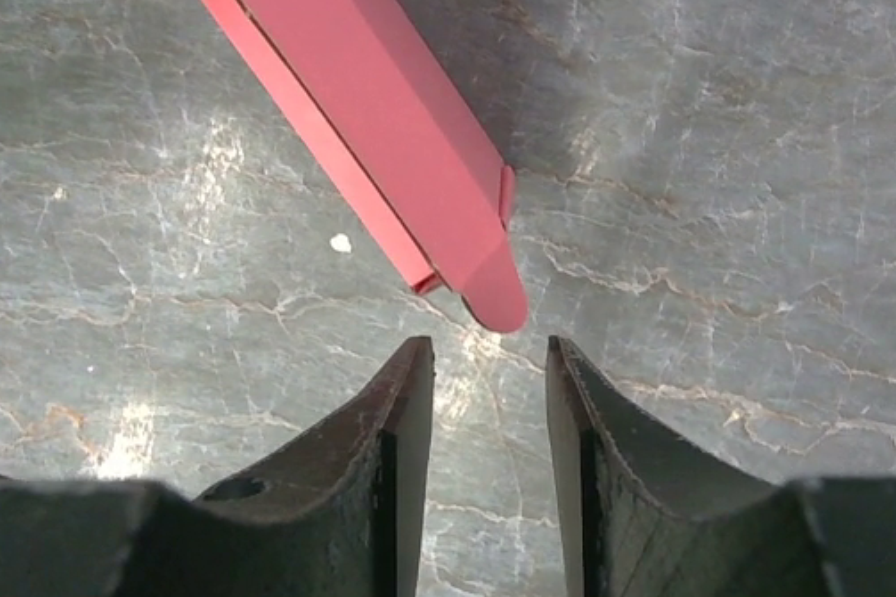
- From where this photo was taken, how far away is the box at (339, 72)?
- 13.6 cm
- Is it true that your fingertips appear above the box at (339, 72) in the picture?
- no
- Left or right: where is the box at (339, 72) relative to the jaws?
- left
